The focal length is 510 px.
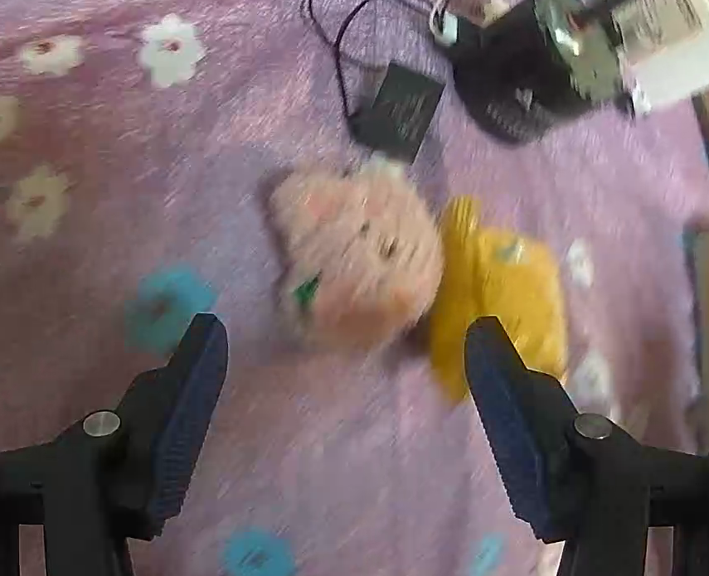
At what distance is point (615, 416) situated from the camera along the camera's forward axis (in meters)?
0.233

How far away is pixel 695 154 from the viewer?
337 mm

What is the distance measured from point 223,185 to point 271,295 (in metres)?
0.037

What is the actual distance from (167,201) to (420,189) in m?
0.093

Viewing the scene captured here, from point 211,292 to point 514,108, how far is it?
13.8 centimetres

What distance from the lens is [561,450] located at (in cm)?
7.5

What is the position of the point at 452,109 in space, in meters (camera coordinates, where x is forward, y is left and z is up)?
(0.203, -0.042, 0.074)

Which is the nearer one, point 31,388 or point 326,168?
point 31,388

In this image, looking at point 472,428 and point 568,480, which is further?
point 472,428

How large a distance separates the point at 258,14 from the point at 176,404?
0.142 metres

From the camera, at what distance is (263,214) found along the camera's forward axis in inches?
6.22

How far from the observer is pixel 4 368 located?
0.115 meters

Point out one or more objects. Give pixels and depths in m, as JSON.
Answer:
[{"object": "yellow soft packet", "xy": [504, 302], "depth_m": 0.160}, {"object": "purple flowered cloth", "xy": [17, 178], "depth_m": 0.121}, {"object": "small black adapter", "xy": [403, 106], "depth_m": 0.173}, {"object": "pink plush toy", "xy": [354, 257], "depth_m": 0.140}]

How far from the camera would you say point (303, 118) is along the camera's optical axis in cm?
16.8

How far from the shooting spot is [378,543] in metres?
0.164

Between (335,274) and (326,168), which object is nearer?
(335,274)

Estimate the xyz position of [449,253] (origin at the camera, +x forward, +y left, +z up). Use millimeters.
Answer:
(166, -31, 11)

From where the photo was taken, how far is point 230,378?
0.148 m
